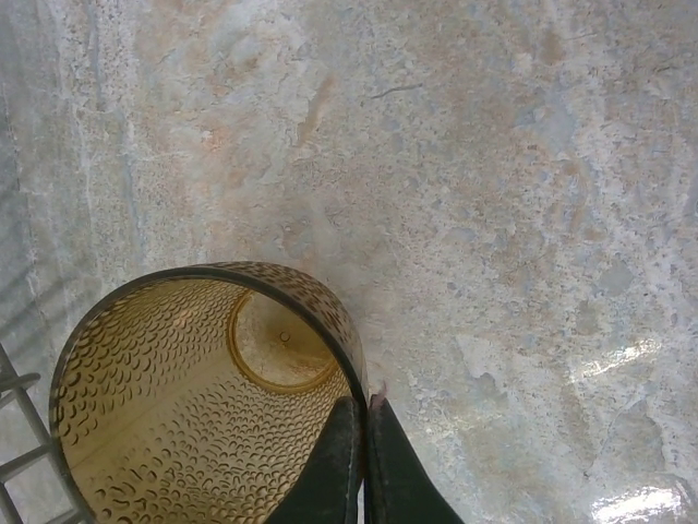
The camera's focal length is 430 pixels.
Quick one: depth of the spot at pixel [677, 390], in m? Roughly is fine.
About 0.14 metres.
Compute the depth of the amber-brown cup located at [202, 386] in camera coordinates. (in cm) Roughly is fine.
Close to 14 centimetres.
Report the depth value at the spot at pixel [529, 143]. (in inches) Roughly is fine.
Depth: 6 inches.
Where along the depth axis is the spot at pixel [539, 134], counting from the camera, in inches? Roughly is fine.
6 inches or so.
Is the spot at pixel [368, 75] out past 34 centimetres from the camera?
No.
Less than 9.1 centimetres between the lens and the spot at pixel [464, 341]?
No.
